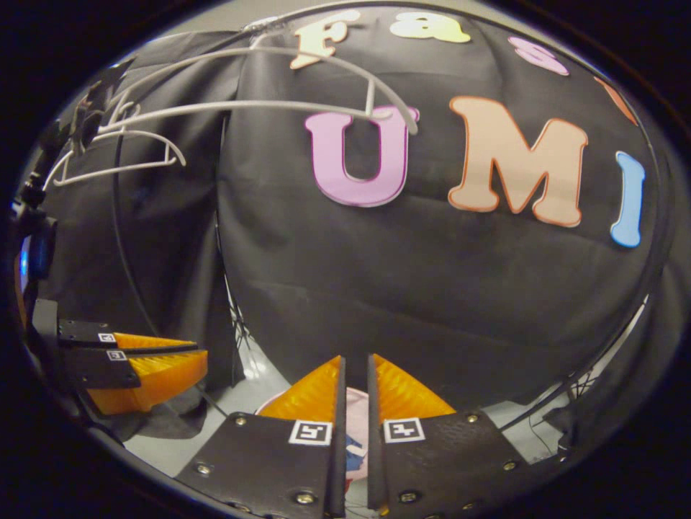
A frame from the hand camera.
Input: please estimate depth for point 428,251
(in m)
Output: 0.446
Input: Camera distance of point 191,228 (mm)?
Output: 565
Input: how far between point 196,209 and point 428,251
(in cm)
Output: 64.3
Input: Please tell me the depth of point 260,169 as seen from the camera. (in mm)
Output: 544
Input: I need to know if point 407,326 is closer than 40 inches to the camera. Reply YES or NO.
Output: YES
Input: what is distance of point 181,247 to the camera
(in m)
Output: 0.552
